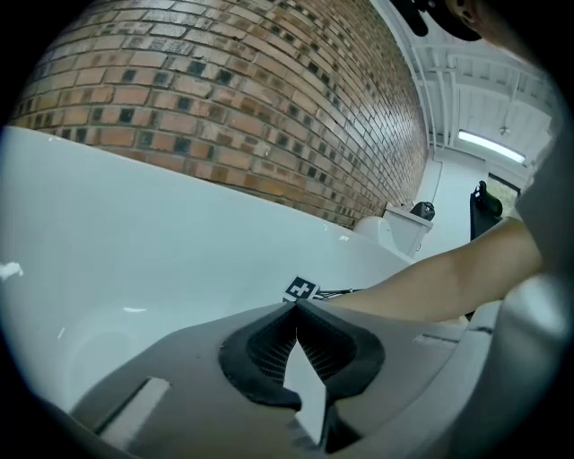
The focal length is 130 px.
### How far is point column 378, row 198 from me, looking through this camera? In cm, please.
About 103.8 cm.

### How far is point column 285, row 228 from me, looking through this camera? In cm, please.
About 51.4 cm.

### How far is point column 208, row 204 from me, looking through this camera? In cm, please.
About 35.3 cm.

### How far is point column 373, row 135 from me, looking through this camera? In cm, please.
About 67.6 cm.

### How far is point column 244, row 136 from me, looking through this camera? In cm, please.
About 36.4 cm.

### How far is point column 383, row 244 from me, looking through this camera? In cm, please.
About 69.7 cm.

